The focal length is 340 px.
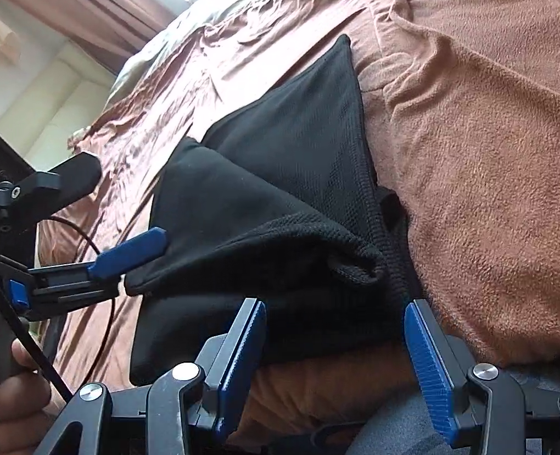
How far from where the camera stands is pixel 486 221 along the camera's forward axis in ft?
0.461

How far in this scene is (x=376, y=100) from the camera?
0.241m

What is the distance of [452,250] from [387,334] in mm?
51

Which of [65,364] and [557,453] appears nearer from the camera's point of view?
[557,453]

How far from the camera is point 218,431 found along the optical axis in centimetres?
6.8

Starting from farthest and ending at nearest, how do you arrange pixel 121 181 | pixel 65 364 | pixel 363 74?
1. pixel 121 181
2. pixel 65 364
3. pixel 363 74

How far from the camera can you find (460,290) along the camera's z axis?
5.29 inches

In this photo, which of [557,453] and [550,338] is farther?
[550,338]

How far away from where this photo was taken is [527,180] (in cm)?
13.2

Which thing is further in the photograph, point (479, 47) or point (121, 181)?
point (121, 181)

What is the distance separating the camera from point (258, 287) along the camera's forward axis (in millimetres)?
165

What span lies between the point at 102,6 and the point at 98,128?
2.862 ft

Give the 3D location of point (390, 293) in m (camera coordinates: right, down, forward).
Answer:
(0.046, 0.028, 0.138)

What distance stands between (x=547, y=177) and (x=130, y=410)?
0.598 feet

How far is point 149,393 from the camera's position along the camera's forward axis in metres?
0.074

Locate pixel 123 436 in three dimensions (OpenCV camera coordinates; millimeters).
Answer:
(-41, 51, 69)

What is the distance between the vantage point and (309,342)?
157 millimetres

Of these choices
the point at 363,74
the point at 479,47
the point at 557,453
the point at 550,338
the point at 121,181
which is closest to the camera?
the point at 557,453

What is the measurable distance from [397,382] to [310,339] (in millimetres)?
46

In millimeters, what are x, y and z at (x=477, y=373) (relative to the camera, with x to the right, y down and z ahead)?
(47, 36, 69)

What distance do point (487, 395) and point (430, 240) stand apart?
106mm

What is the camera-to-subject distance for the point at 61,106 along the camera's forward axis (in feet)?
5.405
